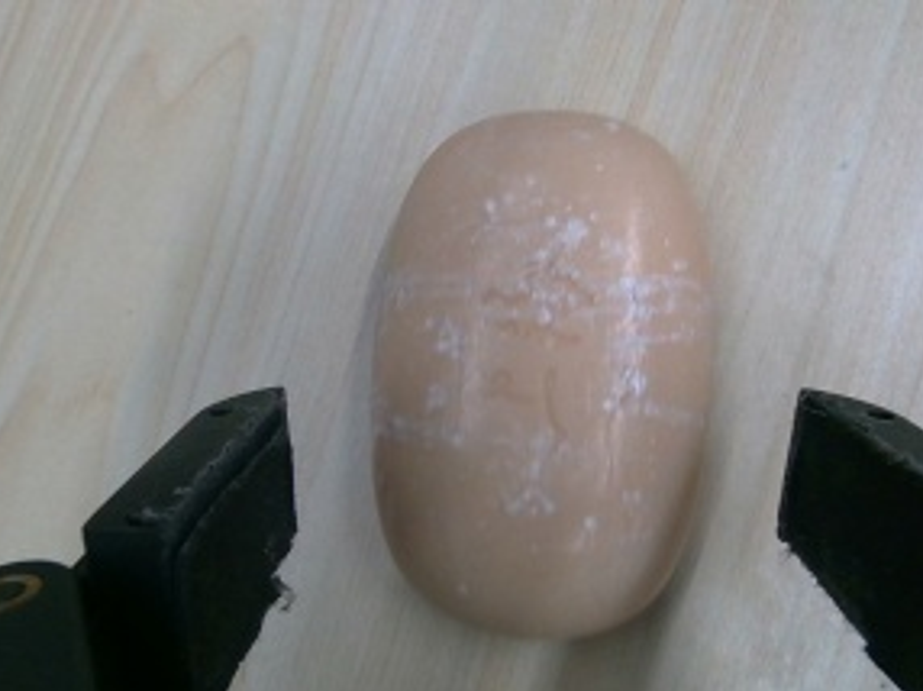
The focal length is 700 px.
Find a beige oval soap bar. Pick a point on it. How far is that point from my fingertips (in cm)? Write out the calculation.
Where the fingertips would meet: pixel (541, 427), depth ≈ 11.2 cm
Beige oval soap bar: pixel (540, 353), depth ≈ 11.2 cm
Ahead = object depth − fingertip depth = 11.2 − 11.2 = 0.0 cm
Right of the fingertips ≈ 0.0 cm
Down from the fingertips ≈ -1.2 cm
Straight-line distance = √(ahead² + right² + down²) = √(0.0² + 0.0² + (-1.2)²) = 1.2 cm
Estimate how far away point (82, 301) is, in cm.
15.2
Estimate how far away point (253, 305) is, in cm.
14.7
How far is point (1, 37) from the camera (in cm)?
16.0
